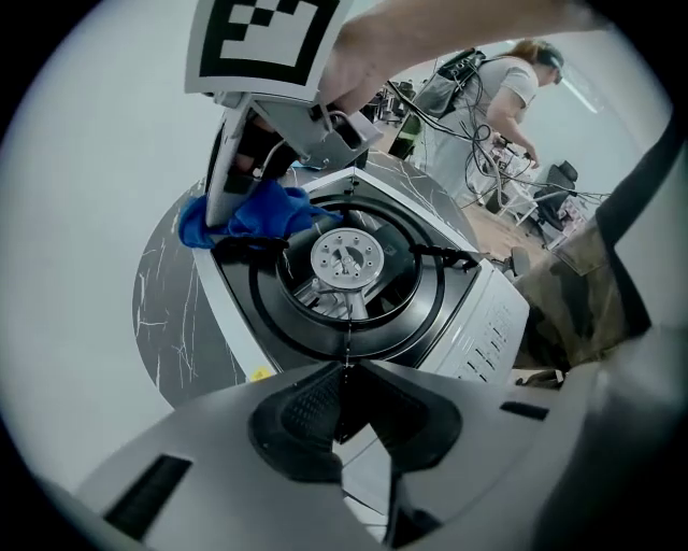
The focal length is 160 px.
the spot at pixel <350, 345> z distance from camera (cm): 11.2
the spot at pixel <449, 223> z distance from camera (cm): 31.3
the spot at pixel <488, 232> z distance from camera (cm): 146.5
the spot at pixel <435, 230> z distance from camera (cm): 17.2
